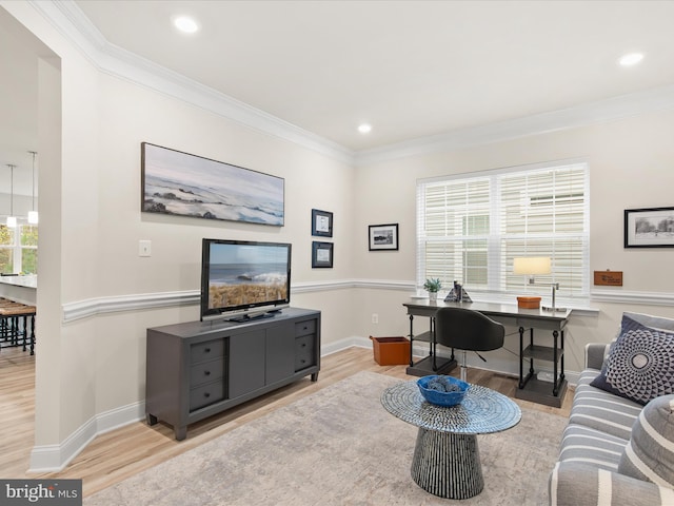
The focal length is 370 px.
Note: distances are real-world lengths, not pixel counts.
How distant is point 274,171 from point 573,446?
3340 mm

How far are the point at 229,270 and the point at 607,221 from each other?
11.3 ft

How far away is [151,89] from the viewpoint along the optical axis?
2.85m

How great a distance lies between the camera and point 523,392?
325 centimetres

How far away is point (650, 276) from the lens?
324cm

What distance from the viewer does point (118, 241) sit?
2.66m

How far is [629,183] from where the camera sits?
132 inches

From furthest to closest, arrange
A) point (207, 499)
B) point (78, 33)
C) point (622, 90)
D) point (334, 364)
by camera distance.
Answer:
point (334, 364) > point (622, 90) > point (78, 33) > point (207, 499)

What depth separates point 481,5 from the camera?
2.13 m

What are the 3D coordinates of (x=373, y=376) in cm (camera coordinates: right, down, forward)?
(37, 126, 379)

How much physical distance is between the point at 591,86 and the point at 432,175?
1.76 metres

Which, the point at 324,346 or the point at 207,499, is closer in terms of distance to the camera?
the point at 207,499

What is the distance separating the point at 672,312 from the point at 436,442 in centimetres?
265

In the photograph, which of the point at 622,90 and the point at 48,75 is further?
the point at 622,90

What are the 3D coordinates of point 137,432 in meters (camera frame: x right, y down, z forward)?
(-1.39, 1.25, 2.59)

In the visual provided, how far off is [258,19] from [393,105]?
162 cm

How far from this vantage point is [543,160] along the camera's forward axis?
379cm

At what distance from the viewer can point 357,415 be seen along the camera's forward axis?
9.46ft

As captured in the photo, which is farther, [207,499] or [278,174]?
[278,174]

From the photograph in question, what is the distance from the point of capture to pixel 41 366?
2.21 metres

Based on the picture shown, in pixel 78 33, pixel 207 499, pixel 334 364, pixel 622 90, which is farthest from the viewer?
pixel 334 364

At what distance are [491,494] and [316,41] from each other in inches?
113

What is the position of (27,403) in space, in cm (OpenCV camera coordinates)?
(-257, 125, 309)
